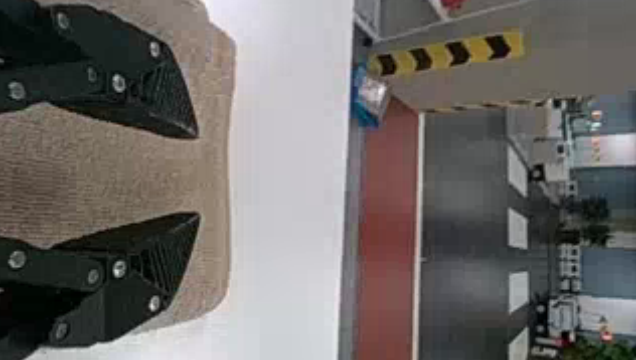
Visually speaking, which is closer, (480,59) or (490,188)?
(480,59)

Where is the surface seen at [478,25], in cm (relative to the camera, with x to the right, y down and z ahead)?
(75.4, -73.1, 199.3)

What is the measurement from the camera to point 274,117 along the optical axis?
392 millimetres

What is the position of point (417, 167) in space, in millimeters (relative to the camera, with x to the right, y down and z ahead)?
(706, -86, 3050)

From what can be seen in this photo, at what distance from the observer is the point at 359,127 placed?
2.318m

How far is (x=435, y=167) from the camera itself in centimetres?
335.2

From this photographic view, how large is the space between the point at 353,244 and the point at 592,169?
1267.0cm

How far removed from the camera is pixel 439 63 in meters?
2.142

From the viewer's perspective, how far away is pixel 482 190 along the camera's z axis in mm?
4639

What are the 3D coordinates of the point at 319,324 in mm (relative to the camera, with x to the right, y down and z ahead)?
(2, 142, 430)

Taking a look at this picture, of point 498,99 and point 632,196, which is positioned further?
point 632,196

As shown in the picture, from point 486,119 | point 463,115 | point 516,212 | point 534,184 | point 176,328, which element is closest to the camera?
point 176,328

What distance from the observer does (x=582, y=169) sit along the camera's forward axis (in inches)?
484.06

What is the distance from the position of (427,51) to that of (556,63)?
61.9 cm

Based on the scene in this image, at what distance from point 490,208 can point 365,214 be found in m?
3.157

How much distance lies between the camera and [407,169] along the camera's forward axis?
9.482ft

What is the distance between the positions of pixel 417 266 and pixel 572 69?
5.151 feet

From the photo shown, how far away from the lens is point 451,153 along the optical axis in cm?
375.4

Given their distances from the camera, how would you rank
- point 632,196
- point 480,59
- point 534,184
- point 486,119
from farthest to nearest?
point 632,196 → point 534,184 → point 486,119 → point 480,59

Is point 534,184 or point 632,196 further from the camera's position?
point 632,196

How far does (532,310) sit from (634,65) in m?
6.694

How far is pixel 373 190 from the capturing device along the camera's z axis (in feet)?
8.088

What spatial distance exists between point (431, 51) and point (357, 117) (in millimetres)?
496
